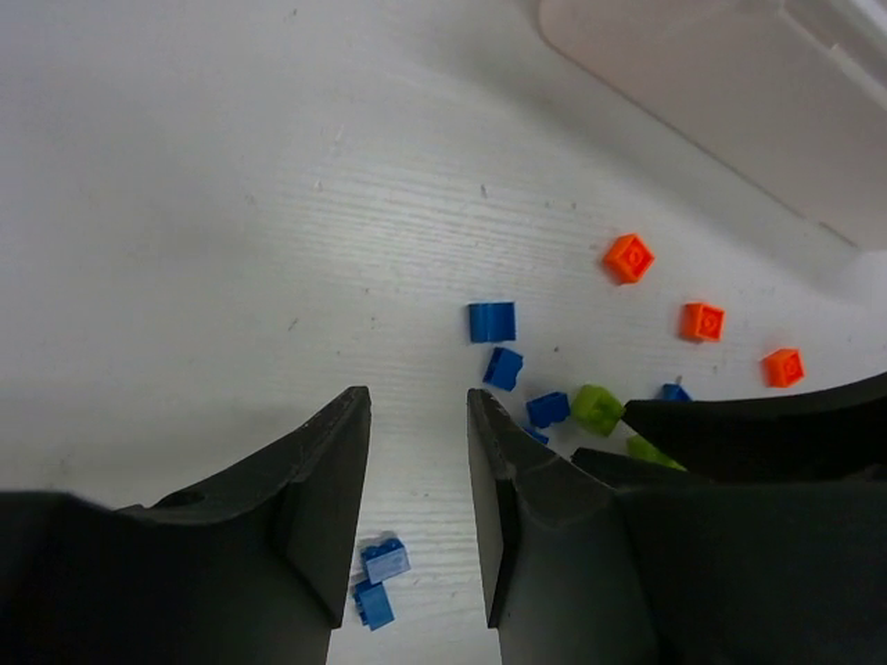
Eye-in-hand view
[request] Going from the top of the image toward the bottom, which do you get to later: the green brick near (596, 409) or the blue brick near (383, 560)?
[reply] the blue brick
[request] Approaching the green brick near (596, 409) to sweep it apart from the blue brick near (383, 560): come at it from the left or right, in camera terms?
[reply] left
[request] If you faced the camera, which of your ears, left or right, would be nearer to the green brick near (596, 409)?
[reply] left
